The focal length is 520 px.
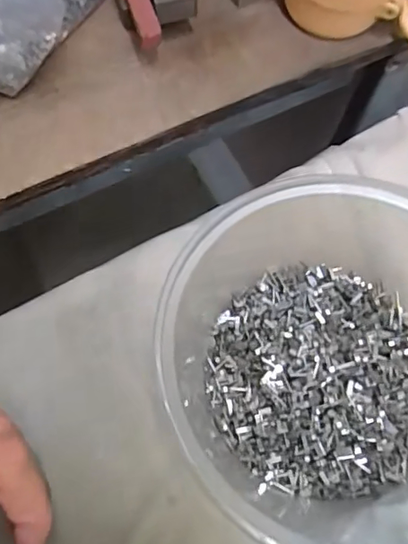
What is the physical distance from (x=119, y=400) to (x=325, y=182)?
0.449 ft

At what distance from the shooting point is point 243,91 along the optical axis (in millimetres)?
285

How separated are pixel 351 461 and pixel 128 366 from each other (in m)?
0.109

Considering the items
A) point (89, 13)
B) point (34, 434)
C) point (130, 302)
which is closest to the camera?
point (34, 434)

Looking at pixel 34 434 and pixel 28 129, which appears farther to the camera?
pixel 28 129

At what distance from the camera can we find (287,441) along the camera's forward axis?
23.9 centimetres

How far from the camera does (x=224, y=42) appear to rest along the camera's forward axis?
0.299m

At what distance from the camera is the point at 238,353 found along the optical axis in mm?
251

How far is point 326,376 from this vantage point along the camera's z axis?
0.236m

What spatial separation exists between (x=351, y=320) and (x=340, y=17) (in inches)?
6.63

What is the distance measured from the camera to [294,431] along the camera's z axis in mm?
238

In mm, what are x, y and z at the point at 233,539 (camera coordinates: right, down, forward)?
(12, 112, 228)

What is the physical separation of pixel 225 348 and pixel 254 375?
0.061ft

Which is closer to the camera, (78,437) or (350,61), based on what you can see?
(78,437)

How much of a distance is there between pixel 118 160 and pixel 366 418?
0.176 m

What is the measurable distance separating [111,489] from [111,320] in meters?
0.078

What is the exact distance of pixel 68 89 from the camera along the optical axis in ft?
0.936

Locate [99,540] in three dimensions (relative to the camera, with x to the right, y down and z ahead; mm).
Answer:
(-45, 113, 228)

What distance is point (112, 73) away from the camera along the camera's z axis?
0.950 feet

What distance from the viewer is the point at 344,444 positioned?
9.20 inches

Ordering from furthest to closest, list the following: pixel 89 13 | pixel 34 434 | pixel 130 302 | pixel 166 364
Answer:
pixel 89 13 > pixel 130 302 > pixel 34 434 > pixel 166 364

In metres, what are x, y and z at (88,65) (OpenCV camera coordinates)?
(-0.067, -0.119, 0.292)

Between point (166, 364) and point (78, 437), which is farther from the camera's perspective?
point (78, 437)
